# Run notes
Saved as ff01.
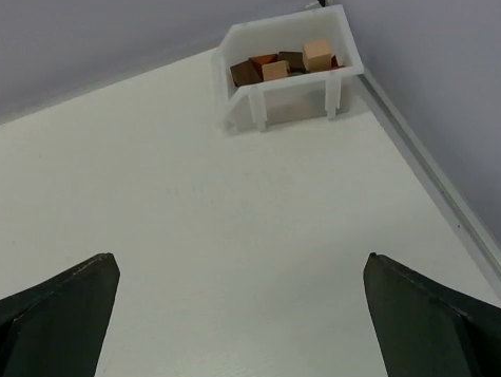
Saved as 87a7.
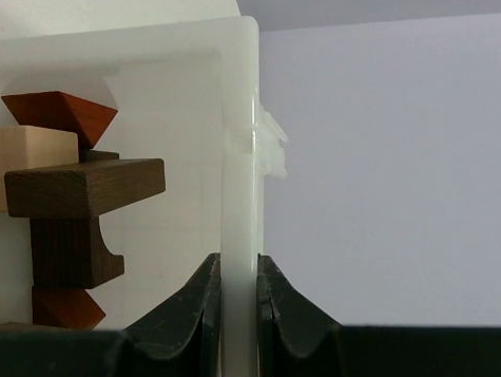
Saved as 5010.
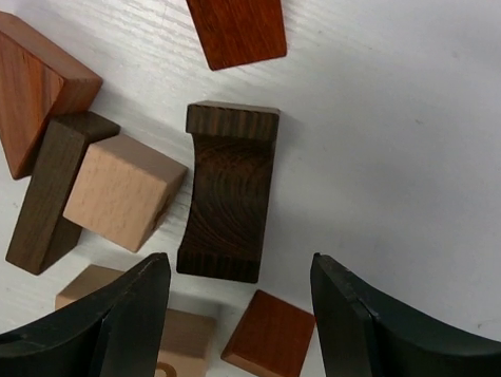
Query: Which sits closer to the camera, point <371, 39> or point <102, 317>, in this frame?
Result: point <102, 317>
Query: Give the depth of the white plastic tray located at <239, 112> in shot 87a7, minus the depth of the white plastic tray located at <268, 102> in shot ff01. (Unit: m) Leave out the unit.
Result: -0.389
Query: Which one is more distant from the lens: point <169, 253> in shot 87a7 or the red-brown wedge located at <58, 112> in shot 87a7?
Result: point <169, 253> in shot 87a7
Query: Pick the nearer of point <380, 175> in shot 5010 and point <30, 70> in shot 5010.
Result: point <30, 70> in shot 5010
